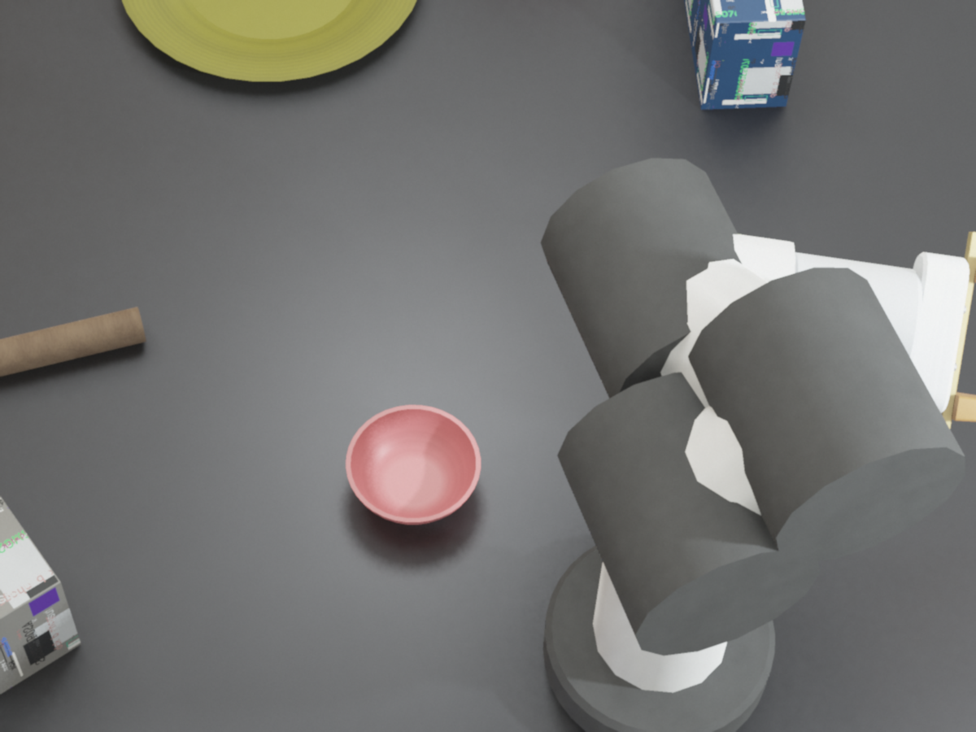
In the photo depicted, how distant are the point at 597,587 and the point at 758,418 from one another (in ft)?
0.855

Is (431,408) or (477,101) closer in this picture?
(431,408)

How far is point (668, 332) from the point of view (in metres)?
1.171

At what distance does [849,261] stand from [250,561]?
0.435 meters

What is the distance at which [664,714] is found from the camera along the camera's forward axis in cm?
128.4

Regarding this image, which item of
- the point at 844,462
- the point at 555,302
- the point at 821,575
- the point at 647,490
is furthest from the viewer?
the point at 555,302

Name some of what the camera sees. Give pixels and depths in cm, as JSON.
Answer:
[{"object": "bowl", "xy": [413, 464], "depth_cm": 140.8}]

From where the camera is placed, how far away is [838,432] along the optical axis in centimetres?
107.7

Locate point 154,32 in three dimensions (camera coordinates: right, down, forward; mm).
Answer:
(-252, -252, 1590)

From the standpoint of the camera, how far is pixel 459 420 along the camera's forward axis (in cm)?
143.2

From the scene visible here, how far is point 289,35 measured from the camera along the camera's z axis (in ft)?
5.268

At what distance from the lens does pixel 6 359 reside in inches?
56.03

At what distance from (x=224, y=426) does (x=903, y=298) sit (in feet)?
1.562

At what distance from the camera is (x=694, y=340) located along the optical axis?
1163mm

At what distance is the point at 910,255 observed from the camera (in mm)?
1515

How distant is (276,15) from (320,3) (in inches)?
1.42

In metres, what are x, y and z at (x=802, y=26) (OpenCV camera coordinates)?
(0.225, -0.244, 1.508)

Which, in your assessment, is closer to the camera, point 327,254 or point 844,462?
point 844,462
